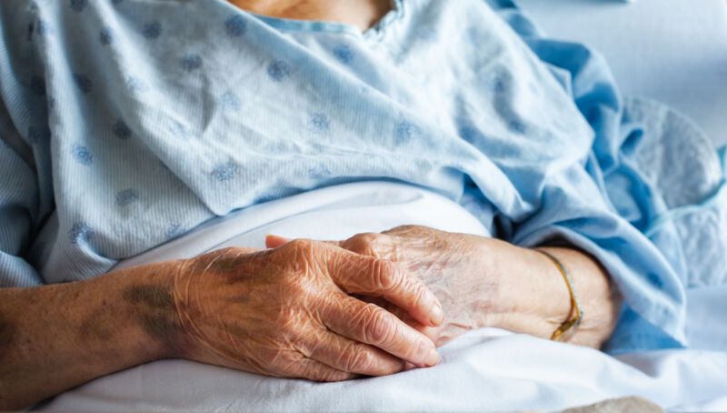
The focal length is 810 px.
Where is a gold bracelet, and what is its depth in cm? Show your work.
Position in the image: (574, 302)
Opposite edges: (557, 258), (571, 337)
Size in the image = sqrt((571 - 557)^2 + (337 - 258)^2) = 80 px
Physical size ≈ 5.3 cm
Distance = focal length * physical size / size in the image = 810 * 5.3 / 80 = 53.7 cm
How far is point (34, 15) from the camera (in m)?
0.508
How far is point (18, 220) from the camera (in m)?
0.494
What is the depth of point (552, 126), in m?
0.593
